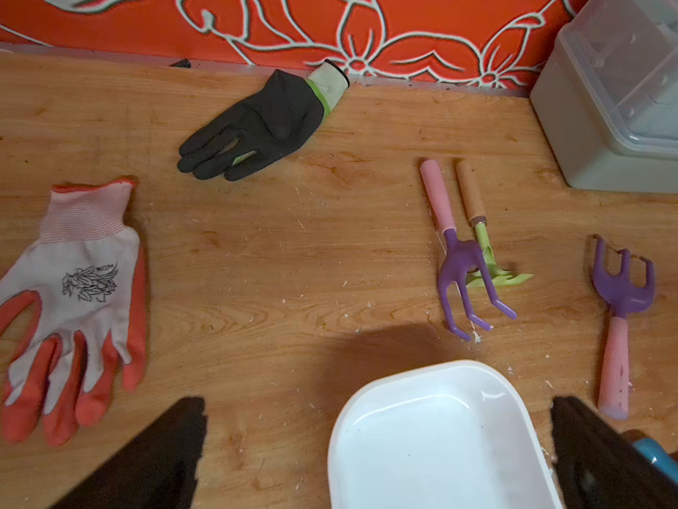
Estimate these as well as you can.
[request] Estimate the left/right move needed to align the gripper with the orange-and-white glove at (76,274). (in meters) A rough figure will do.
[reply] left: 0.26 m
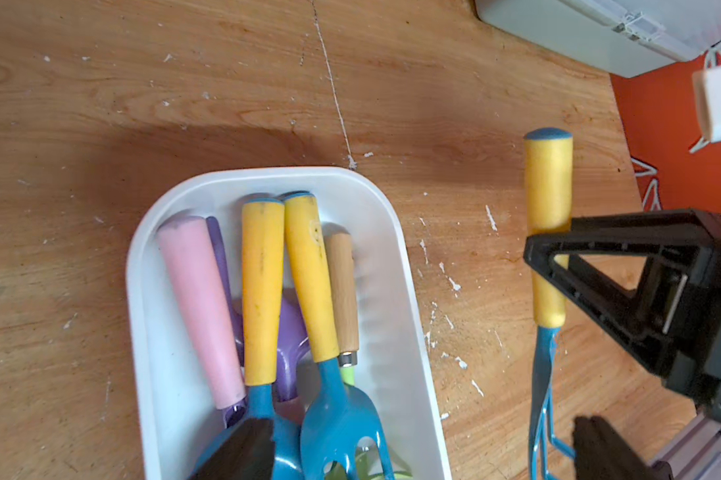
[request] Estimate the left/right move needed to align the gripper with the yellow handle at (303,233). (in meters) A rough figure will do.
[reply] left: 0.07 m
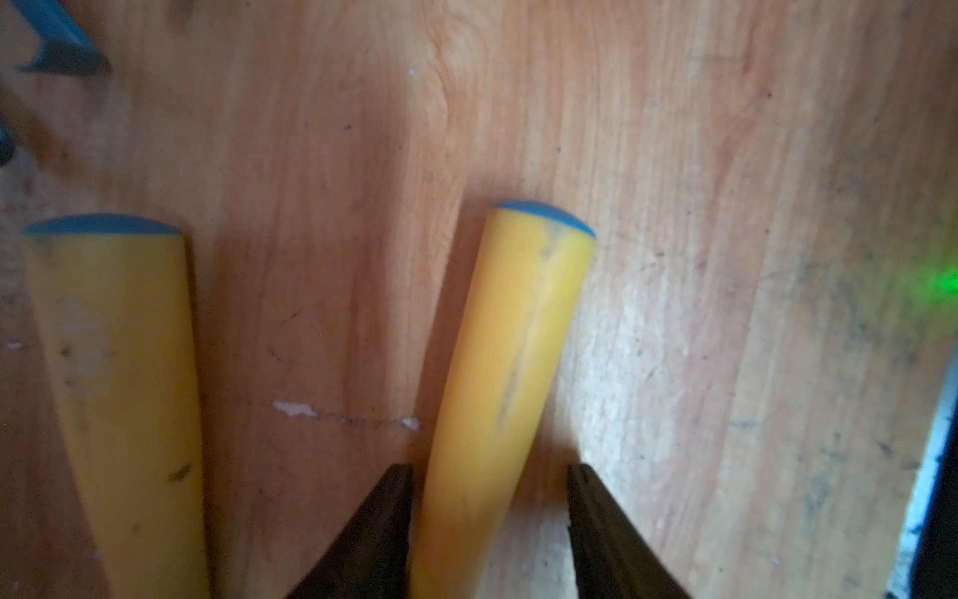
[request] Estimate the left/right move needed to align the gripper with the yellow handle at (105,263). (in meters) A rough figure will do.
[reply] left: 0.08 m
